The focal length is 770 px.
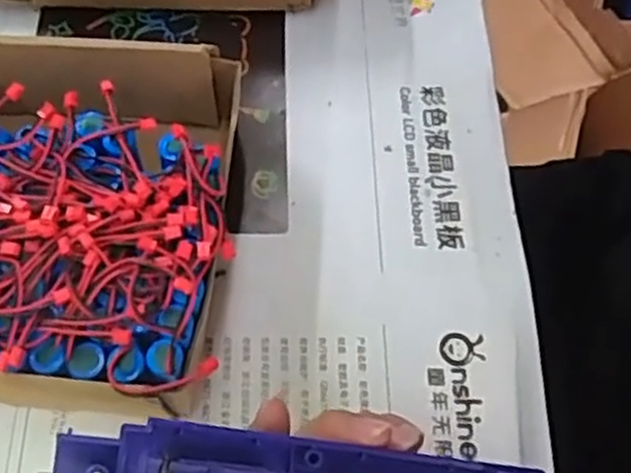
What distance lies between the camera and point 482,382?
1.133 feet

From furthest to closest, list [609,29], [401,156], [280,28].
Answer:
[609,29]
[280,28]
[401,156]

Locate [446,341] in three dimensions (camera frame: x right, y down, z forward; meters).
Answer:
(0.057, 0.045, 0.352)

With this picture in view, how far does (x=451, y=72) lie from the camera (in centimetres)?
41.2

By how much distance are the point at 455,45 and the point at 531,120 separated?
43.1 centimetres

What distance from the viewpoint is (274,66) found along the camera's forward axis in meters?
0.423

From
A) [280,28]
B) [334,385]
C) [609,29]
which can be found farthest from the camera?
[609,29]

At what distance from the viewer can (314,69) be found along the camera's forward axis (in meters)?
0.413

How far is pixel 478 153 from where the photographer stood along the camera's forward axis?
0.392m

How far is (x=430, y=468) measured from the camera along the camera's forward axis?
278 mm

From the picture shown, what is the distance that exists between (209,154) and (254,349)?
0.300ft

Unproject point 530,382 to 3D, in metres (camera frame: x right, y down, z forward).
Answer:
(0.090, 0.061, 0.347)

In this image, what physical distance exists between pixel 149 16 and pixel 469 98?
0.183 m

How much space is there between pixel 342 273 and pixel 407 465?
4.33 inches

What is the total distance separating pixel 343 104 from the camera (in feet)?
1.325

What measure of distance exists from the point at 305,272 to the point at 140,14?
18.2 cm

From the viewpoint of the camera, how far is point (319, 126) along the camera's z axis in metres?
0.398

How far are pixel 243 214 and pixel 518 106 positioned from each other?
1.696 ft

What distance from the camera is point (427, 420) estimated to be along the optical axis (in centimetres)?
33.9

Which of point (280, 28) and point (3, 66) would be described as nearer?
point (3, 66)

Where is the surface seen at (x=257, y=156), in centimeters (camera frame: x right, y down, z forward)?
(-3.0, -4.1, 39.2)

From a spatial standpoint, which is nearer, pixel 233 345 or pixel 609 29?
pixel 233 345

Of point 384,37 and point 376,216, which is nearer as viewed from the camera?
point 376,216
